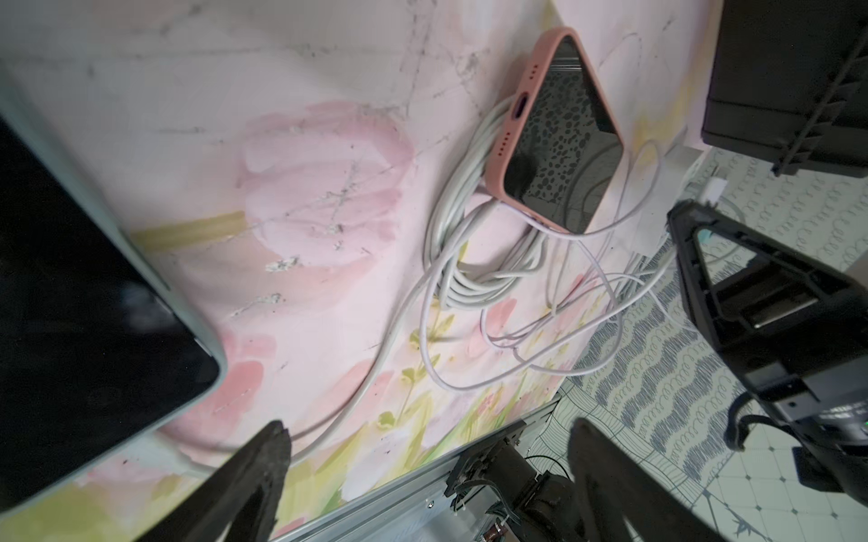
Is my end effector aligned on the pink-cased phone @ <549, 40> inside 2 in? No
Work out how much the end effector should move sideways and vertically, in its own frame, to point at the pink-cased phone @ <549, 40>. Right by 2.1 in, up by 4.3 in
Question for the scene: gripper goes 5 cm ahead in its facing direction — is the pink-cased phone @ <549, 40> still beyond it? Yes
